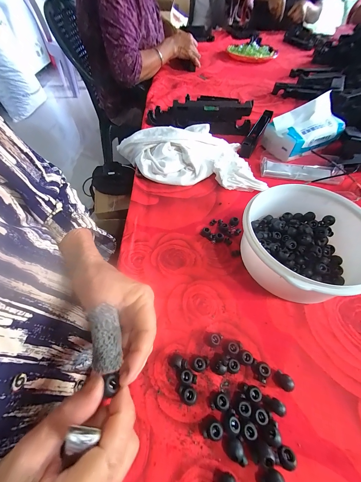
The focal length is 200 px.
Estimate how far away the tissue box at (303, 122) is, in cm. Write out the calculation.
Opposite edges: (265, 150), (335, 116)
Physical size ≈ 17.3 cm
Size in the image = √((335 - 265)² + (150 - 116)²) = 78 px
Depth = focal length · physical size / size in the image = 200 · 17.3 / 78 = 44.4 cm
